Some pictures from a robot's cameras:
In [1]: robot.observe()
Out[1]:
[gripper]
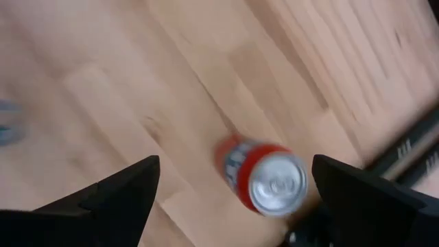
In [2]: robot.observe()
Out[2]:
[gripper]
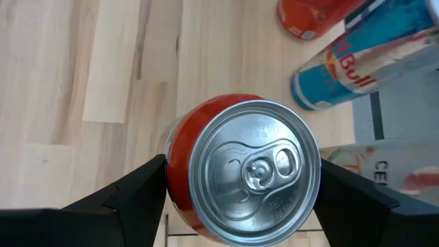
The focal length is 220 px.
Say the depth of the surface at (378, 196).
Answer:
~64 mm
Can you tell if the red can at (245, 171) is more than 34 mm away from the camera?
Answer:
yes
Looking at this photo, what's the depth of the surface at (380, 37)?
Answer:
~132 mm
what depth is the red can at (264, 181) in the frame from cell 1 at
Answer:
~182 mm
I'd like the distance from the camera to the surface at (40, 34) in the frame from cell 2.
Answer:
~235 mm
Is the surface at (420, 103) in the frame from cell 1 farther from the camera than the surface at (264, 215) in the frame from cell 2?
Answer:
yes
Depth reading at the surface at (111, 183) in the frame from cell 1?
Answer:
~74 mm
